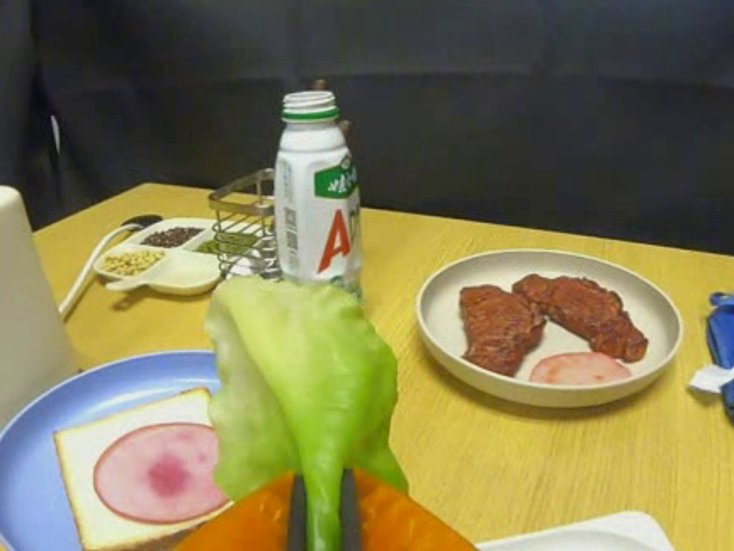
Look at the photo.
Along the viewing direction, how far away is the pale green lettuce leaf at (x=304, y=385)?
15.7 centimetres

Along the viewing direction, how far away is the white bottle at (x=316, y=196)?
38.4 centimetres

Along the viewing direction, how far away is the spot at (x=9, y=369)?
30.4 centimetres

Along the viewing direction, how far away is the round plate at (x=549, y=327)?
43.3 centimetres

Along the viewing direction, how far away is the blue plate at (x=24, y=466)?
26.4 centimetres

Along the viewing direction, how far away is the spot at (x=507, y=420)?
34.4 centimetres

